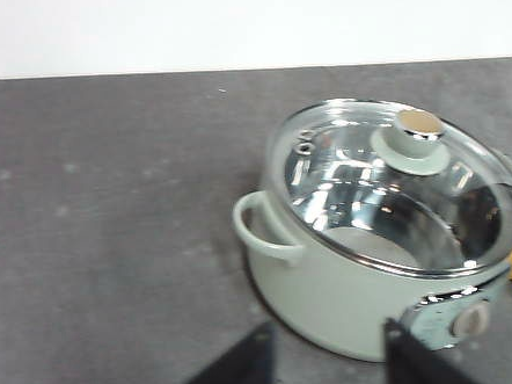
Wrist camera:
The sage-green round cooker pot width (cm)? Leave out the unit. Answer: 21.5
